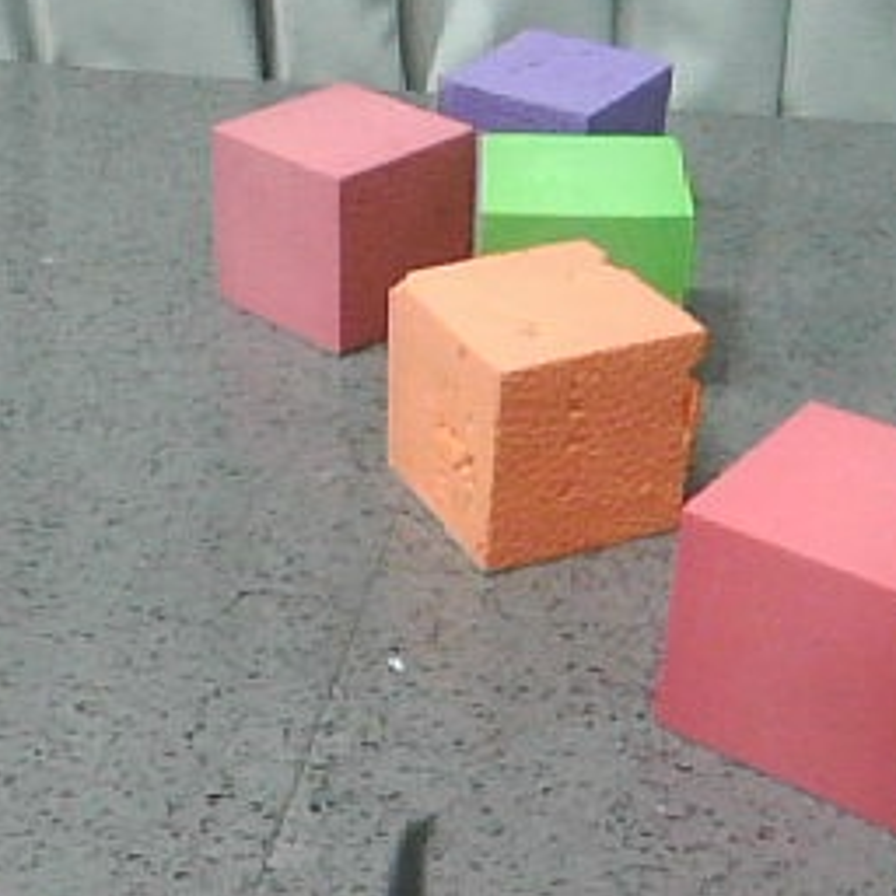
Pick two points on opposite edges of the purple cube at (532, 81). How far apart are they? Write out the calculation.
Real size ≈ 7.8 cm
Endpoints: (443, 80), (670, 85)
Apparent size = sqrt((670 - 443)^2 + (85 - 80)^2) = 227 px
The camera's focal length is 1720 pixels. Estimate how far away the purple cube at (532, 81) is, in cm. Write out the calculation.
Depth = focal length * real size / apparent size = 1720 * 7.8 / 227 = 59.1 cm
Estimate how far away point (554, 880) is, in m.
0.361
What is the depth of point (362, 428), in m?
0.515
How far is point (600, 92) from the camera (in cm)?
57.8
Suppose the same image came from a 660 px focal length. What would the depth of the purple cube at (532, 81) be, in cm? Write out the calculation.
Depth = focal length * real size / apparent size = 660 * 7.8 / 227 = 22.7 cm
